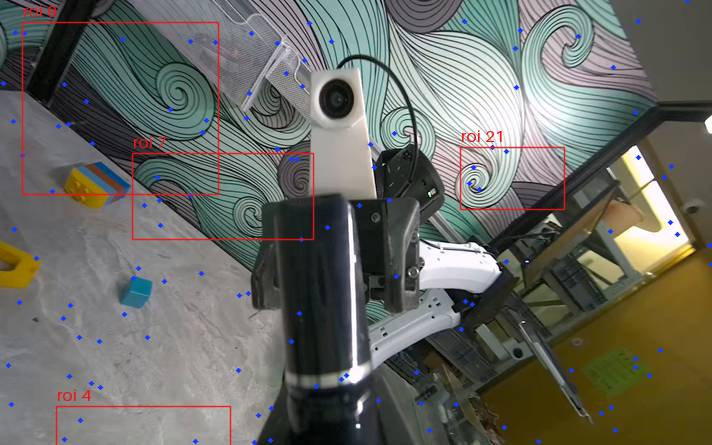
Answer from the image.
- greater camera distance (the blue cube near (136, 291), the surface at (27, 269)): the blue cube near (136, 291)
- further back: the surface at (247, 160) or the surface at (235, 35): the surface at (247, 160)
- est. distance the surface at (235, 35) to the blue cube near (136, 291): 45.7 centimeters
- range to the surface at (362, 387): 6.3 centimeters
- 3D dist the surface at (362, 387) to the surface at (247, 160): 69.6 centimeters
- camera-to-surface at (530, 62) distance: 66.8 centimeters
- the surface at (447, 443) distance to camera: 77.5 centimeters
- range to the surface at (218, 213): 71.5 centimeters
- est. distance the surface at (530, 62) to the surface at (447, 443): 92.1 centimeters
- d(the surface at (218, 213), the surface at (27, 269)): 41.0 centimeters
